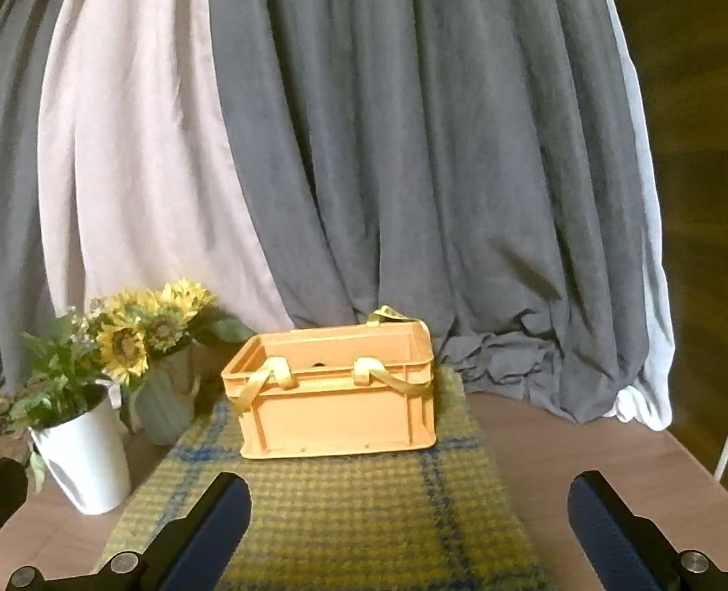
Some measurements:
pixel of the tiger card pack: Not in view.
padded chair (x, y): Not found.
